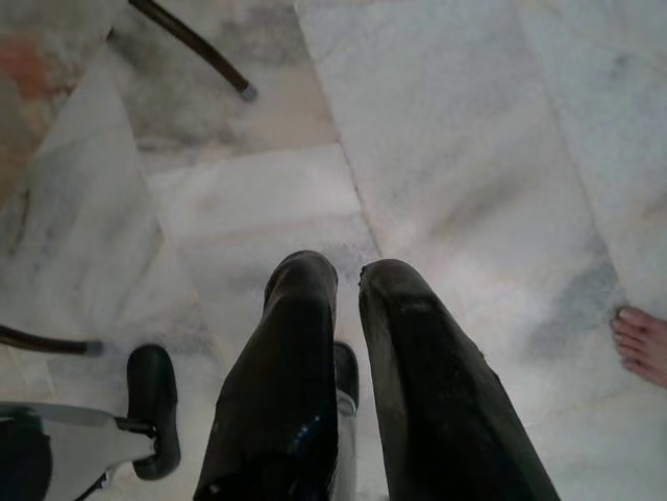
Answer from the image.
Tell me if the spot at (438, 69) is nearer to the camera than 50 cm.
no

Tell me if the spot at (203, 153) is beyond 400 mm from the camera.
yes

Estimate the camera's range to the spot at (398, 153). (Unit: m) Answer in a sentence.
Seen from the camera, the spot at (398, 153) lies at a depth of 0.644 m.

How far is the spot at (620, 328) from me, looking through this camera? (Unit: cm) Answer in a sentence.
The spot at (620, 328) sits 60.6 cm from the camera.

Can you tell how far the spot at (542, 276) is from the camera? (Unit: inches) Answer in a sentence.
In this image, the depth of the spot at (542, 276) is roughly 24.7 in.

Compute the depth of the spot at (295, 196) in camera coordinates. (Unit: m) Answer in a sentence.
The depth of the spot at (295, 196) is 0.652 m.

